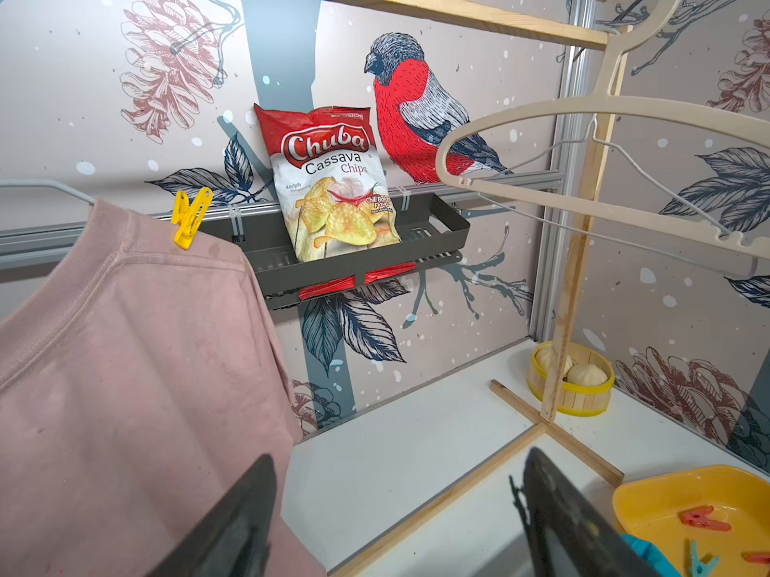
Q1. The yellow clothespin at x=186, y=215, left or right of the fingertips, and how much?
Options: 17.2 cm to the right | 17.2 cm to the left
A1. 17.2 cm to the left

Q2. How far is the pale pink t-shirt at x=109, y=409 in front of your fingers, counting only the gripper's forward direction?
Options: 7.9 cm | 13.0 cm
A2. 7.9 cm

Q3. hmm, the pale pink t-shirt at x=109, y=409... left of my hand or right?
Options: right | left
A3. left

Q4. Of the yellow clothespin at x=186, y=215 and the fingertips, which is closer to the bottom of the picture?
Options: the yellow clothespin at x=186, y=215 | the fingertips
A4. the fingertips

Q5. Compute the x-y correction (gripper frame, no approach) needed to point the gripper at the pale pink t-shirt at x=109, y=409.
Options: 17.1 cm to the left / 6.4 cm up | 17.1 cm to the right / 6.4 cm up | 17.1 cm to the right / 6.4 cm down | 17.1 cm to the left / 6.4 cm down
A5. 17.1 cm to the left / 6.4 cm down

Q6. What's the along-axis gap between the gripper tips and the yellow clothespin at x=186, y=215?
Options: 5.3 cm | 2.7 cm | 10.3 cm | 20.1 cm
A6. 20.1 cm

